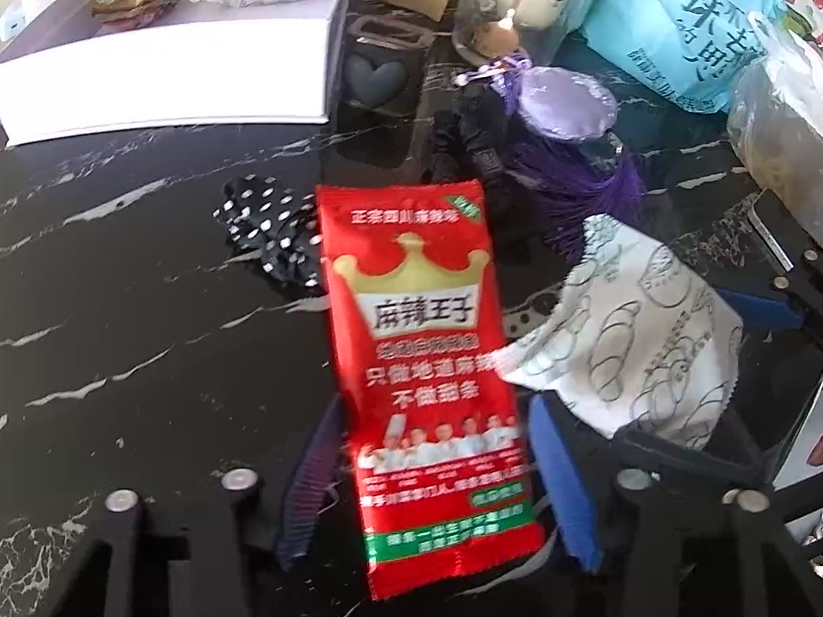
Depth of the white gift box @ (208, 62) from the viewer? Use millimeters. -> 158
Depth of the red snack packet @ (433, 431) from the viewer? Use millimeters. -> 119
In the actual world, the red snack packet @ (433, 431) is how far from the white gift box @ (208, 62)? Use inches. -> 7.3
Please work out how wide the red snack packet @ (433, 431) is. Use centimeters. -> 4.7
